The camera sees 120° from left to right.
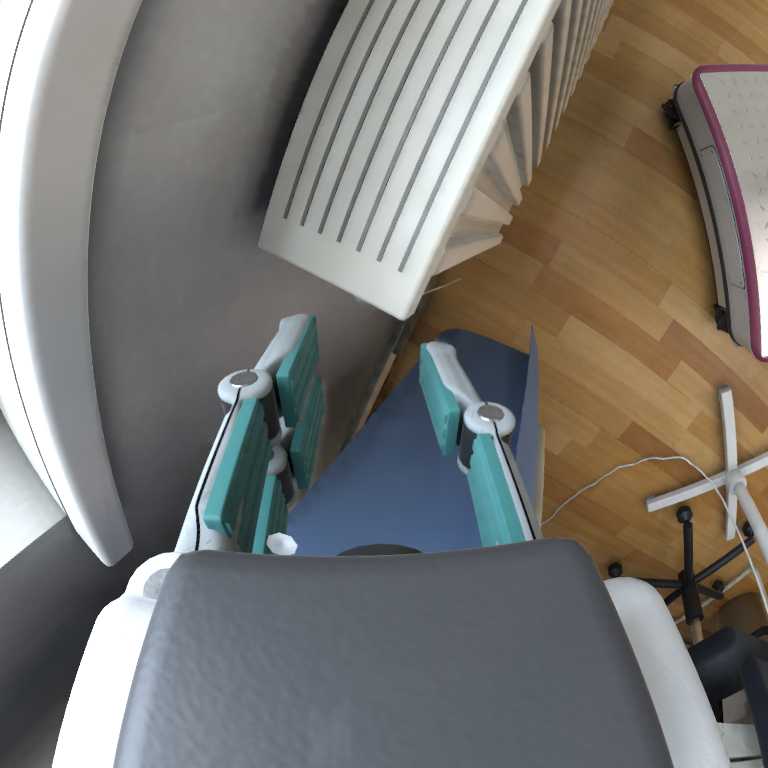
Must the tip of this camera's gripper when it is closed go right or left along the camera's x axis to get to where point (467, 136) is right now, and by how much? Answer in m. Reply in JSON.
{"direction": "right", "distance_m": 0.040}

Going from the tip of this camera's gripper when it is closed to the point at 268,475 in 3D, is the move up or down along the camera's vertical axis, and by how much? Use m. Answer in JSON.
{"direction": "down", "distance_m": 0.025}

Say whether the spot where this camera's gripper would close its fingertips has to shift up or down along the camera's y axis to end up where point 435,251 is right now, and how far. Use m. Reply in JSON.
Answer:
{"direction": "up", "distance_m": 0.061}

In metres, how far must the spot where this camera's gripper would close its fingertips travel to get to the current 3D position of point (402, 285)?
0.061

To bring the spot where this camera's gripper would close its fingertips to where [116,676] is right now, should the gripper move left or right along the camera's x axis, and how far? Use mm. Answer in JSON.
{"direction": "left", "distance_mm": 26}

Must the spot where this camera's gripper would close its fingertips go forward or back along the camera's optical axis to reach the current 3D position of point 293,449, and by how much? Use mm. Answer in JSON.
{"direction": "back", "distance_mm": 24}

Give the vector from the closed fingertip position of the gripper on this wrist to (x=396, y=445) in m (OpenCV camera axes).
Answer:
(0.017, 0.060, 0.228)

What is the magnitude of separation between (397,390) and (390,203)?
33.3cm

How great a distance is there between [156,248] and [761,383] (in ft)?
3.836

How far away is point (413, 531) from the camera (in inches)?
10.82

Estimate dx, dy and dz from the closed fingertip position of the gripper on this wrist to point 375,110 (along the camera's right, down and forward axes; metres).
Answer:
(0.001, -0.127, 0.004)

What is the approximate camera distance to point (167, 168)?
0.450 ft

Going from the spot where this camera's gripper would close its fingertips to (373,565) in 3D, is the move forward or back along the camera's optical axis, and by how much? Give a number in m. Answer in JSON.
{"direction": "back", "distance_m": 0.111}

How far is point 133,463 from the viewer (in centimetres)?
22.8

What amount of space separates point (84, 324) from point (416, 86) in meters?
0.168

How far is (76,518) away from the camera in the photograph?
15.1 cm

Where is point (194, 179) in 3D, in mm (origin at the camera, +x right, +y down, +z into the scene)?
(-101, -109, 157)

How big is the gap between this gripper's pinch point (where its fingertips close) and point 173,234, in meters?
0.143

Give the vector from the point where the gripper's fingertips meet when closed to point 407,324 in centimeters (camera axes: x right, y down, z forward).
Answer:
(5.4, -12.6, 63.1)

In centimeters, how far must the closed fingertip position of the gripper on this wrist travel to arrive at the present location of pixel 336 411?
63.1
